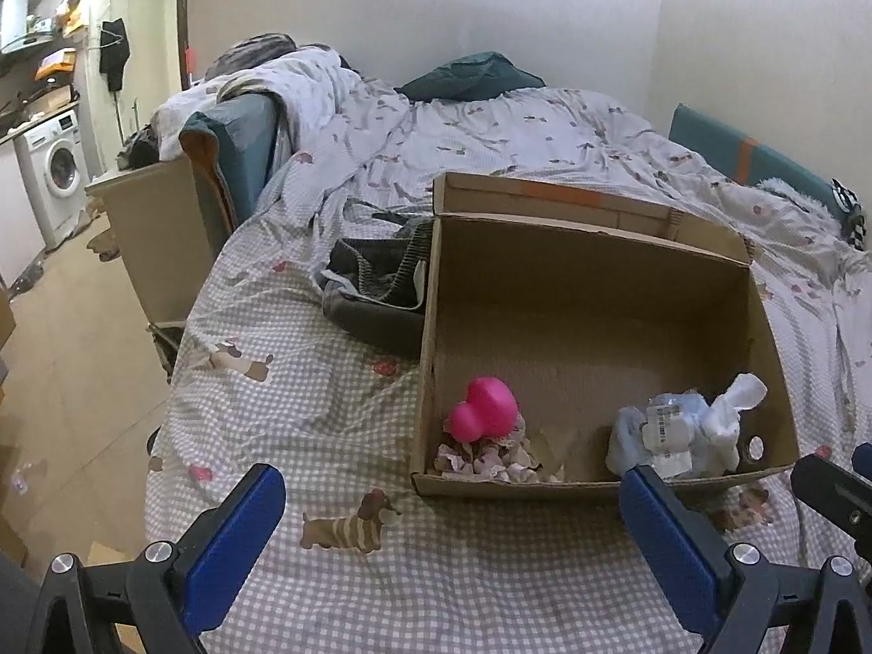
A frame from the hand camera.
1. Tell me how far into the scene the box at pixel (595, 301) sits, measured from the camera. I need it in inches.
about 14.0in
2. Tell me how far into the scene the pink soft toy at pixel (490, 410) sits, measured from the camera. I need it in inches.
about 10.8in
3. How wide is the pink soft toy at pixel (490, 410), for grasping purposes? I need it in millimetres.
about 39mm
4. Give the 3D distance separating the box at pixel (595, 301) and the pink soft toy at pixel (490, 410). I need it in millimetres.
about 160mm
